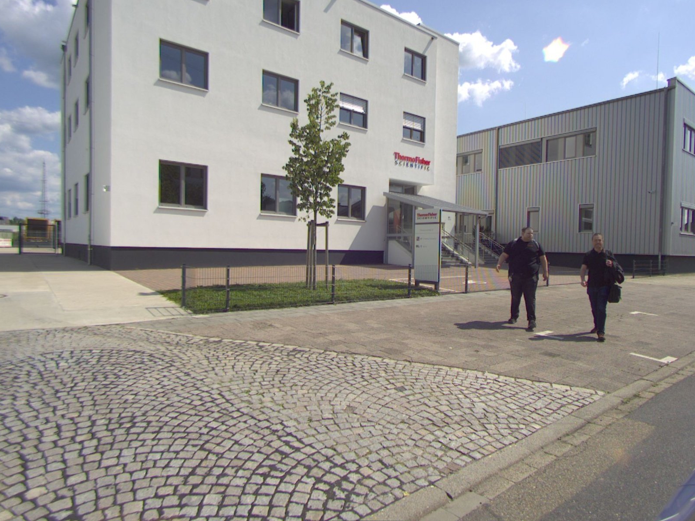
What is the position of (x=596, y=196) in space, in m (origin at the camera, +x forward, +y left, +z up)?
(27.33, -16.06, 3.97)

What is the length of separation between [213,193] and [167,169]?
421 cm

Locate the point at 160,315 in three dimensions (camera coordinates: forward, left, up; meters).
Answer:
(8.05, 3.42, -0.97)

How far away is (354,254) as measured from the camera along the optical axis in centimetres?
2272

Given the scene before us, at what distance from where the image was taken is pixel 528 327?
7992mm

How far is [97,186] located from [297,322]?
14992 millimetres

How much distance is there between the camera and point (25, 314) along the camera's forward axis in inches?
308

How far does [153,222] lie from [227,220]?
2908mm

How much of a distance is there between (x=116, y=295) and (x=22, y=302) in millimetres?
1744

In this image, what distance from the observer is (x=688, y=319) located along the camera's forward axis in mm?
9655

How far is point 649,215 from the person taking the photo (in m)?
25.0

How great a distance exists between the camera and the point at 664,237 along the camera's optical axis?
2422 cm

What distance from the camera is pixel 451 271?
19923 mm

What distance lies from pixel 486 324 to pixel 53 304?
8.63m

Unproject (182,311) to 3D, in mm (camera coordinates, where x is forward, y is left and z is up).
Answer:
(8472, 3174, -948)

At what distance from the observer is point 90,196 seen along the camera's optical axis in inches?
778

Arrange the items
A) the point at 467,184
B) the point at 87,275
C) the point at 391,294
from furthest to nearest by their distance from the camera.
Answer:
the point at 467,184
the point at 87,275
the point at 391,294

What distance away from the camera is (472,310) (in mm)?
9517

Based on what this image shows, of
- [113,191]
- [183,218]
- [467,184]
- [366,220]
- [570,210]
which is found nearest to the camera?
[113,191]

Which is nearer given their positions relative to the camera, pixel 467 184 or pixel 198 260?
pixel 198 260

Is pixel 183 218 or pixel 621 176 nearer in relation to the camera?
pixel 183 218

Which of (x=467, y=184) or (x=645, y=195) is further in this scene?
(x=467, y=184)

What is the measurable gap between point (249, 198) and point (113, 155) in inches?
210
